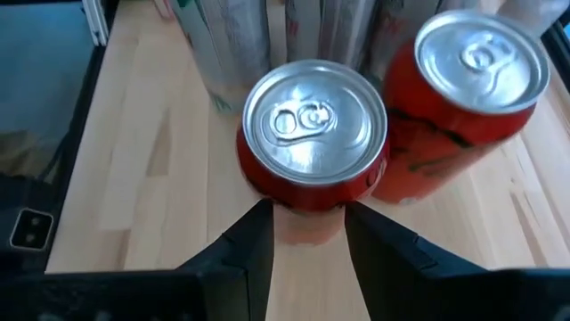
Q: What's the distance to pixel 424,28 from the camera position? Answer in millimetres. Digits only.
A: 125
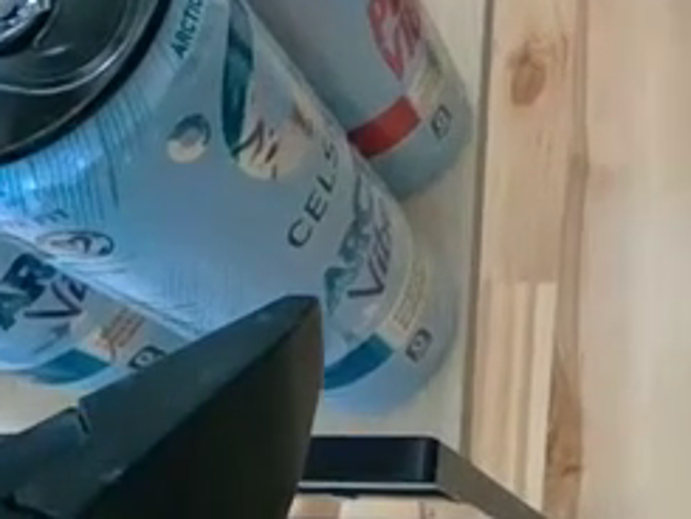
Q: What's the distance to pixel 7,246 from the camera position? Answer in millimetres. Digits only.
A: 210
